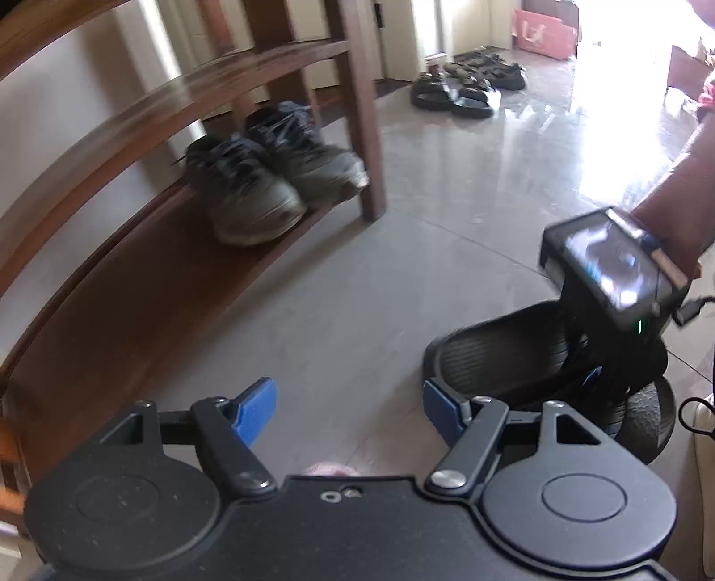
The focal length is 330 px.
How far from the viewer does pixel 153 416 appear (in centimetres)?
8.2

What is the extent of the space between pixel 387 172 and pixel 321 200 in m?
0.30

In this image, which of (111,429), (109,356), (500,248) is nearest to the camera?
(111,429)

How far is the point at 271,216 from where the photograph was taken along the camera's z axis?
0.35m

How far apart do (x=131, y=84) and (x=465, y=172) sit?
2.178 feet

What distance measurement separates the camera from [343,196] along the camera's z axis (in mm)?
382

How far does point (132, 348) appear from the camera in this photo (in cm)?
32.2

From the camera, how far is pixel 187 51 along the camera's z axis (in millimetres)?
804

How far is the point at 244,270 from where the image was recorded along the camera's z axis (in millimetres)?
364

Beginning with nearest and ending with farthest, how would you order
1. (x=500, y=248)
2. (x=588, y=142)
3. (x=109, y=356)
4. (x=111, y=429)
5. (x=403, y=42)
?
(x=111, y=429) → (x=109, y=356) → (x=500, y=248) → (x=588, y=142) → (x=403, y=42)

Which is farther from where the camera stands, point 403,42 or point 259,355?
point 403,42

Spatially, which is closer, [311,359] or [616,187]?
[311,359]

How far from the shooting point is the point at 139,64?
1.226ft

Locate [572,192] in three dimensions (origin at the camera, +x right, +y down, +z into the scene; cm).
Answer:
(42.8, -22.5, 52.7)

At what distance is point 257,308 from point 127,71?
50.5 cm

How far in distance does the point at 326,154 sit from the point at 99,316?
384 mm

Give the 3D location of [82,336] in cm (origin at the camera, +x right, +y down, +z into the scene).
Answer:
(-38.2, 4.1, 35.1)

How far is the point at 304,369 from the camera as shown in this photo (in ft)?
1.31

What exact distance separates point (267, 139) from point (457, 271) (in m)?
0.31

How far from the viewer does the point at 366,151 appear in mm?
432

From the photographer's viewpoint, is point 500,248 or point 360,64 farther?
point 500,248

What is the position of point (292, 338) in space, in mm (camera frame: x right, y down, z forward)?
(-81, 41, 429)

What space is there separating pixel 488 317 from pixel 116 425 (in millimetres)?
415
